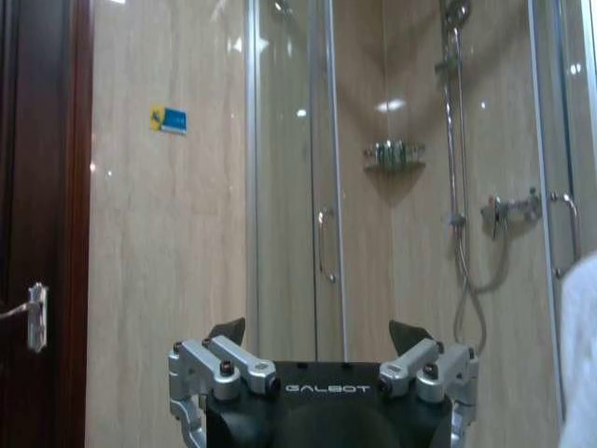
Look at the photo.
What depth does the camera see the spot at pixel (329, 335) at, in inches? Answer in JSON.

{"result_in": 32.5}

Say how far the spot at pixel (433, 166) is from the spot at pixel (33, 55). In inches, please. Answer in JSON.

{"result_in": 60.0}

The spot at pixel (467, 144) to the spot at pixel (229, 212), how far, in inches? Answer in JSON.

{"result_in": 40.6}

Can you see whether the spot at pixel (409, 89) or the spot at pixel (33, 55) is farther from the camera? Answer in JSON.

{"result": "spot at pixel (409, 89)"}

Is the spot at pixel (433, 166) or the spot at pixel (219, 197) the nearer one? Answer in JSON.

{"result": "spot at pixel (219, 197)"}

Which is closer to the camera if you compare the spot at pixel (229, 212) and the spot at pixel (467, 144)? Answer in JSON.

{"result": "spot at pixel (229, 212)"}

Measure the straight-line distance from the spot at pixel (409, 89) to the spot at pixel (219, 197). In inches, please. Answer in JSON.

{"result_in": 40.9}

